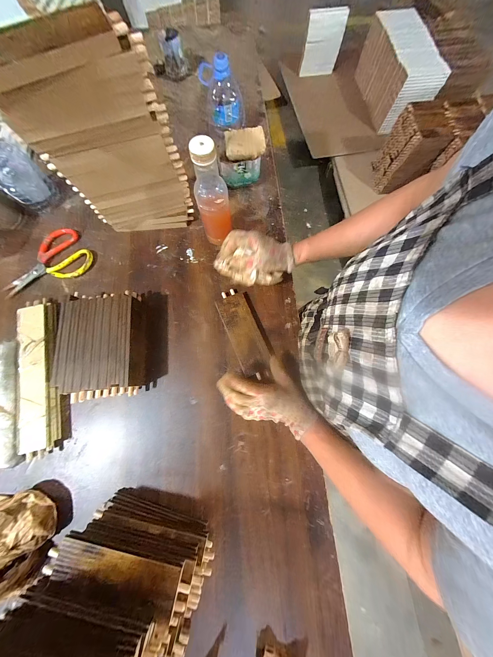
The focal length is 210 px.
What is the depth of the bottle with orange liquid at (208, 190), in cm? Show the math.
Edge pixels: (194, 136), (224, 240)
Real span ≈ 21.7 cm
Span in pixels = √((224 − 194)² + (240 − 136)²) = 108 px
Depth = focal length × real span ÷ span in pixels = 210 × 21.7 ÷ 108 = 42.2 cm
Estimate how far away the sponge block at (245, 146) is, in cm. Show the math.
Edge pixels: (224, 143), (266, 143)
Real span ≈ 9.5 cm
Span in pixels = 266 − 224 = 42 px
Depth = focal length × real span ÷ span in pixels = 210 × 9.5 ÷ 42 = 47.5 cm
